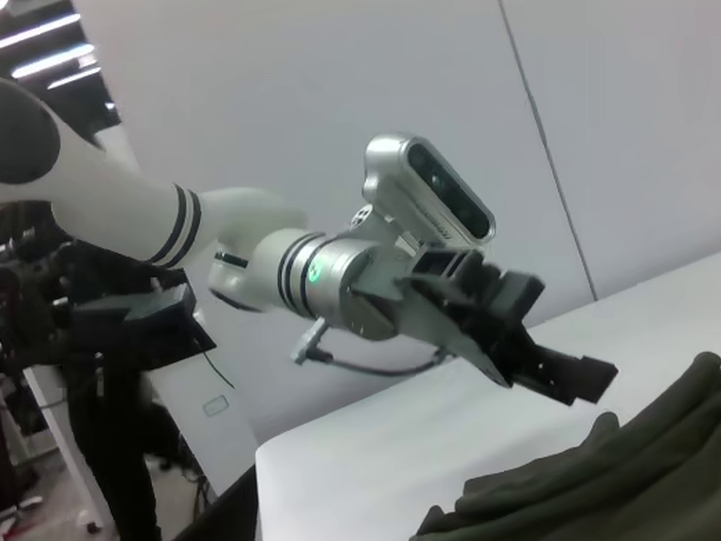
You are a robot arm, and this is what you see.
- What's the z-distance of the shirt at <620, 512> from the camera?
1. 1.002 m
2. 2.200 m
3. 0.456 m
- 3
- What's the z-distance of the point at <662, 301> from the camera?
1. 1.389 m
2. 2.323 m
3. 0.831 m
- 3
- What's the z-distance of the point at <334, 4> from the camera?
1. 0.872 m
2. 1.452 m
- 1
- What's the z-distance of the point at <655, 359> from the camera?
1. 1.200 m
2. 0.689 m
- 2
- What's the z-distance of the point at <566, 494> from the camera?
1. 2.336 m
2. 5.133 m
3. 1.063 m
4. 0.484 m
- 4
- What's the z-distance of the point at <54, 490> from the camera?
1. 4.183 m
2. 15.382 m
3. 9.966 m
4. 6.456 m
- 1
